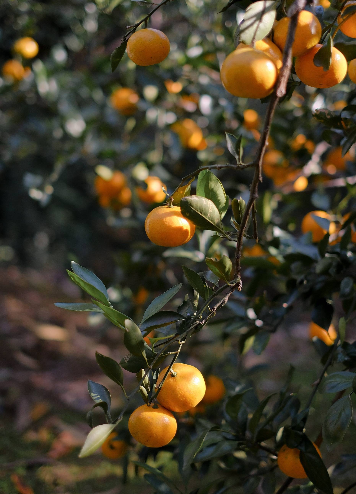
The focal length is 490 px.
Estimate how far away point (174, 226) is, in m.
0.581
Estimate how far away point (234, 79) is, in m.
0.482
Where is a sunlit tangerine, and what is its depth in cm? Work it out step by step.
Pixel: (249, 73)
Edge pixels: (221, 69), (276, 77)
Size in pixels = √((276 - 221)² + (77 - 69)²) = 56 px
True size ≈ 5.5 cm
Distance = focal length · true size / size in pixels = 490 · 5.5 / 56 = 48.1 cm
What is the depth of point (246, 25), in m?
0.503
